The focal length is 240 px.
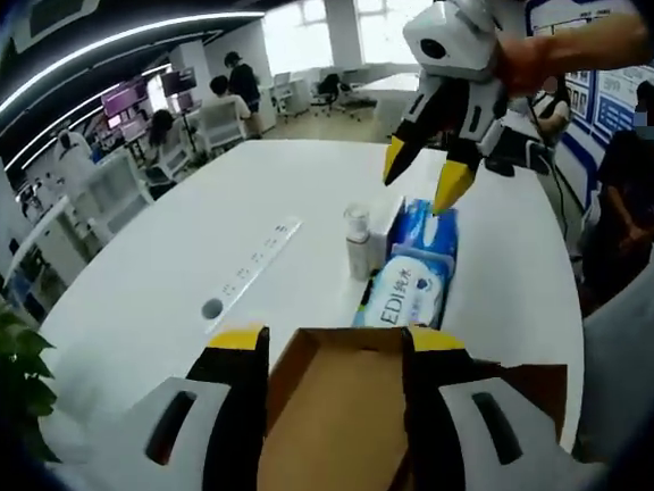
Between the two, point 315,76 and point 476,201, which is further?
point 315,76

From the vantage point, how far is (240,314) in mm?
356

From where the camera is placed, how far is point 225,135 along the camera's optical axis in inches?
97.89

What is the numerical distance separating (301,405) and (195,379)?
0.205m

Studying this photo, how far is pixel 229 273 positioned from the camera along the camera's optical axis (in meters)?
0.425

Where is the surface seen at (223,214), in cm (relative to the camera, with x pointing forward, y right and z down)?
(57.8, -26.6, -7.8)

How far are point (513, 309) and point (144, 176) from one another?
287.1cm

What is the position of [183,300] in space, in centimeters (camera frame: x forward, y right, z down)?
(38.6, -26.6, 10.5)

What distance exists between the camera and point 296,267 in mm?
416

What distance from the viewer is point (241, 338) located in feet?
0.314

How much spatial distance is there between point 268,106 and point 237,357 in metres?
4.681

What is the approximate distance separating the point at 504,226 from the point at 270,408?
0.521m

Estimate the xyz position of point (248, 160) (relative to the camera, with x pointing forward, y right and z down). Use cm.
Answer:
(82.7, -29.3, -31.0)

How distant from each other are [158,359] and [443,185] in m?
0.458

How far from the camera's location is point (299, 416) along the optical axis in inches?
8.36

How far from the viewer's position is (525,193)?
479 millimetres

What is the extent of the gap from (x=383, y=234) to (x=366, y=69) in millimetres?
4705

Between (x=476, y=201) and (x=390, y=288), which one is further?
(x=476, y=201)

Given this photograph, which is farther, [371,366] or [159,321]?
[159,321]

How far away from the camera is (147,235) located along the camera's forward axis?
0.568 m

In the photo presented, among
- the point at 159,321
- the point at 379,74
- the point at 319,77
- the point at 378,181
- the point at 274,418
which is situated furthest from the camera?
the point at 319,77

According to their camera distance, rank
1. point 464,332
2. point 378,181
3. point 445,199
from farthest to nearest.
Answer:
point 378,181 → point 464,332 → point 445,199

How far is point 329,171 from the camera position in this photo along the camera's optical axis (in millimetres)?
666
